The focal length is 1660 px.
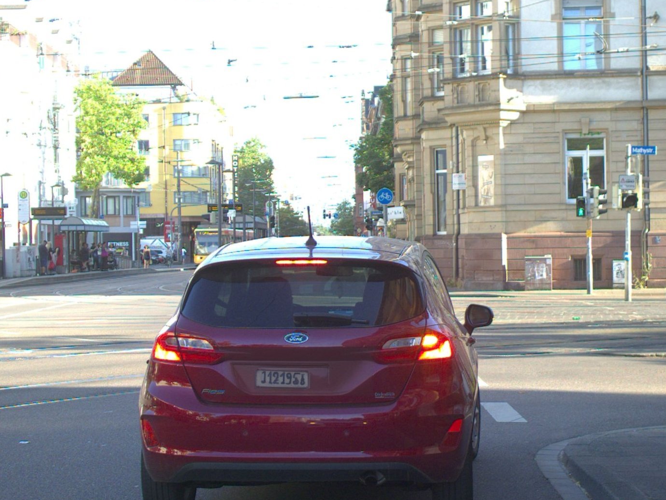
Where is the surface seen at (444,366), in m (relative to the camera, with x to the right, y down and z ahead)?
(0.58, 0.60, 8.60)

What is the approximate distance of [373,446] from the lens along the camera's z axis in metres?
7.61

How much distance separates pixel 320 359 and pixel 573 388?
29.6 ft

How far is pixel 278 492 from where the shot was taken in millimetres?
7653

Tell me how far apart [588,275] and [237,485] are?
139ft

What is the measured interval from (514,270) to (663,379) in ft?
106

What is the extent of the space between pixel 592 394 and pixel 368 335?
8474 millimetres

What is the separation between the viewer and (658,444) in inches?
454

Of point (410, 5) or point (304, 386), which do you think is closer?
point (304, 386)

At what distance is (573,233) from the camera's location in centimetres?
4920

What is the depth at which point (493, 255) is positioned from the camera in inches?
1971

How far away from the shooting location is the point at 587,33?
163 ft

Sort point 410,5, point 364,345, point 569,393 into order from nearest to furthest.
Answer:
1. point 364,345
2. point 569,393
3. point 410,5

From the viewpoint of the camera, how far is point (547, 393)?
15.7 m

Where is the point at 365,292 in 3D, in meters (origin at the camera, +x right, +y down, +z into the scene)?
(0.15, 0.20, 7.81)

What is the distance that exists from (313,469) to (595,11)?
4340 centimetres

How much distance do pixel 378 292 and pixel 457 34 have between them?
43.0m

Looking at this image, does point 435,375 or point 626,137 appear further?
point 626,137

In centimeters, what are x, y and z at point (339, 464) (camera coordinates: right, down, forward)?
(3, 98, 762)

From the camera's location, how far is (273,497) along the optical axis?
313 inches

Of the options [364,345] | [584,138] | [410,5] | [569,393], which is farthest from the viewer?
[410,5]

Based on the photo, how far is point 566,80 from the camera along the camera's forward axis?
49.2 m
